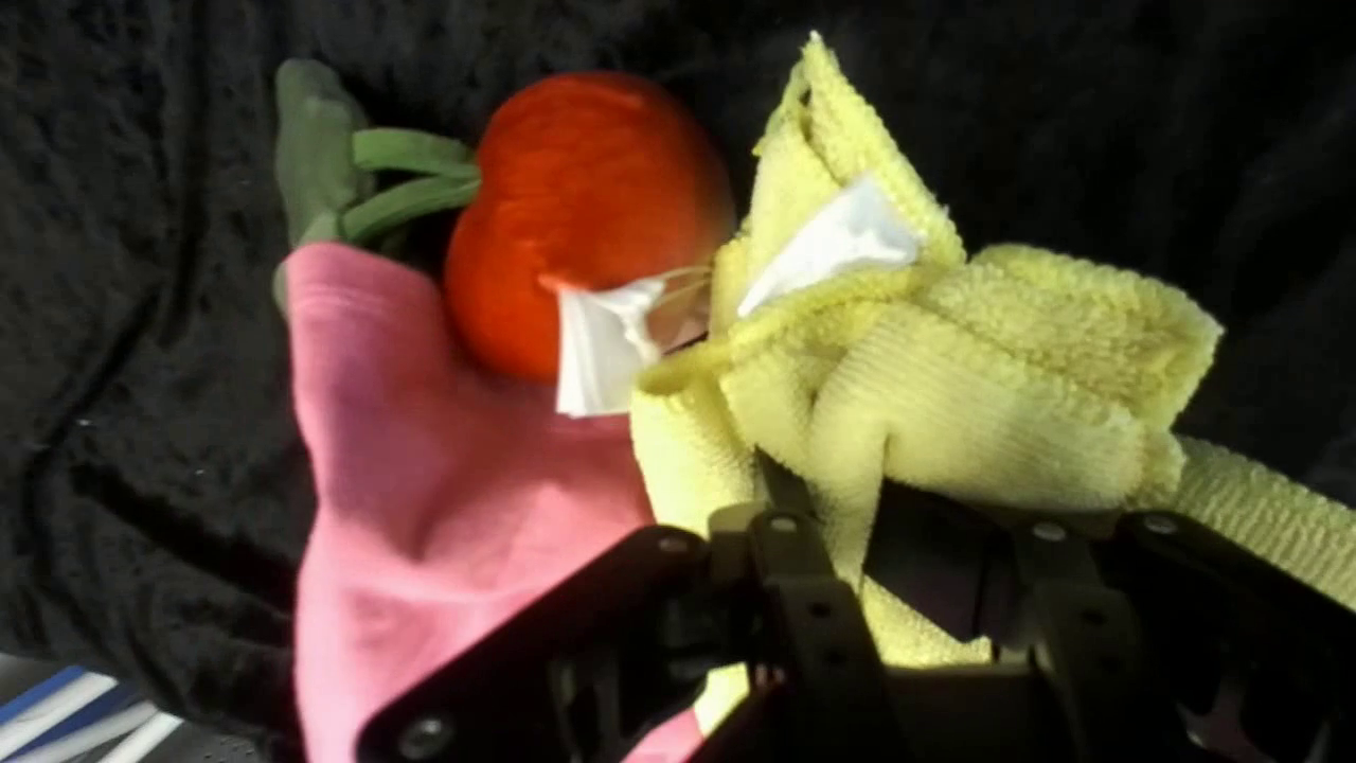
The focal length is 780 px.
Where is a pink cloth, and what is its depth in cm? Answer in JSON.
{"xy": [478, 491], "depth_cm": 17.2}
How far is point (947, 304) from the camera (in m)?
0.133
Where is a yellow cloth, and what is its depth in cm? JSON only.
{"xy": [986, 377], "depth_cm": 12.5}
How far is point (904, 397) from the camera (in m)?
0.131
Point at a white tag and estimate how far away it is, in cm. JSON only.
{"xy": [609, 351], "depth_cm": 16.4}
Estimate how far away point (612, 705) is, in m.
0.108
